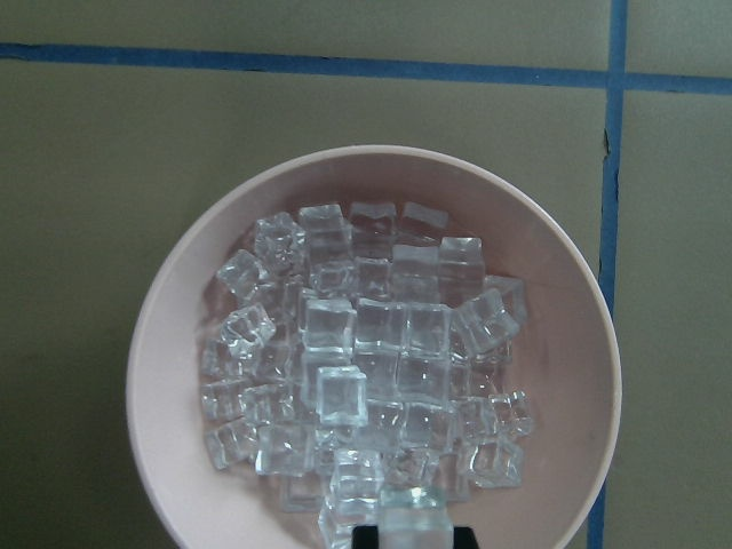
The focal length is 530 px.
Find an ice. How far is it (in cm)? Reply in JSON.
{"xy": [341, 383], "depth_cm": 25.4}
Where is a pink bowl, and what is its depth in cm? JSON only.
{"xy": [565, 349], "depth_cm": 25.0}
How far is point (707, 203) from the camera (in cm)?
32.2
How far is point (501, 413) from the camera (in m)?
0.27
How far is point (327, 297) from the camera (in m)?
0.26
